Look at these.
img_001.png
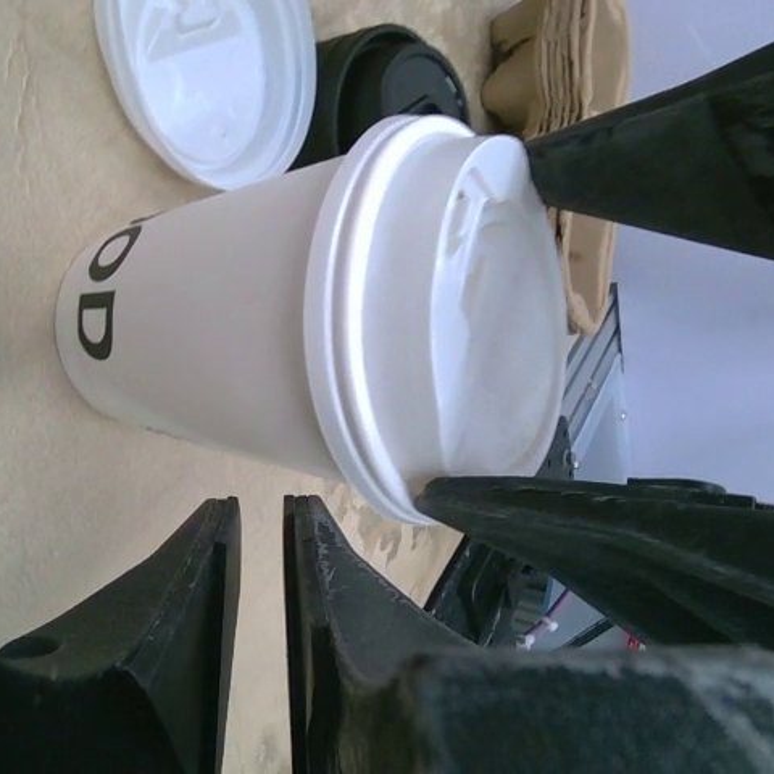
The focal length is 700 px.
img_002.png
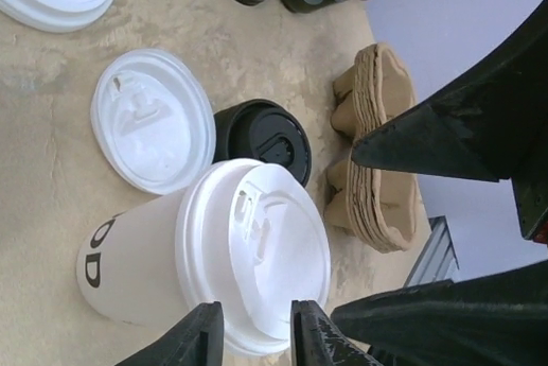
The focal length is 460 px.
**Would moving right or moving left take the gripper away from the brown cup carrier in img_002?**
Left.

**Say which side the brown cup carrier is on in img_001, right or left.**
Right.

